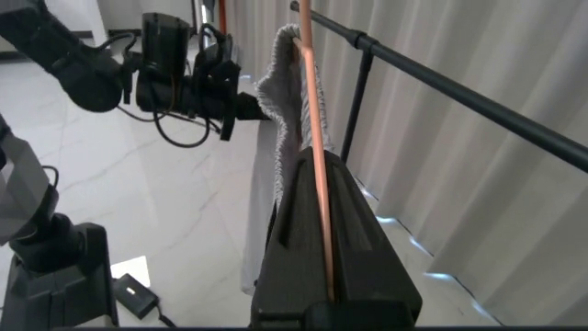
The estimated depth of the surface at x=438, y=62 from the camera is 1.168 m.
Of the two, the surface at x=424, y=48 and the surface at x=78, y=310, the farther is the surface at x=424, y=48.
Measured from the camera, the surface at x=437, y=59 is 1.162 m away.
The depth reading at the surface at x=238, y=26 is 2.871 m.
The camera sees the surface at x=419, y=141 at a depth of 1.383 m.
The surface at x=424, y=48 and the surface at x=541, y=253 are 0.883 m apart.
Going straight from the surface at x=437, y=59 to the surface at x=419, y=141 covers 0.379 m.
